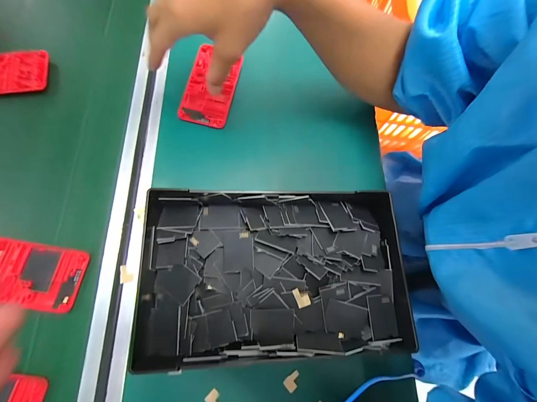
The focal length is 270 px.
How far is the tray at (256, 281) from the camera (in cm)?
28.9
